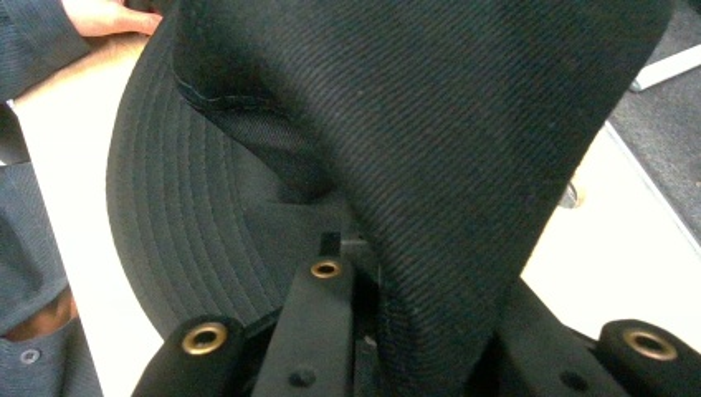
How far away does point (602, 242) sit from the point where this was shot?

40.3 cm

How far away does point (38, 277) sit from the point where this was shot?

36.1 cm

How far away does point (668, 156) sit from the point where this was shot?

112.2 cm

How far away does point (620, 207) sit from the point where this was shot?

41.8 cm

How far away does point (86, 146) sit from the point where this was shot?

38.4 cm

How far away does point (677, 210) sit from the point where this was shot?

107.1 cm

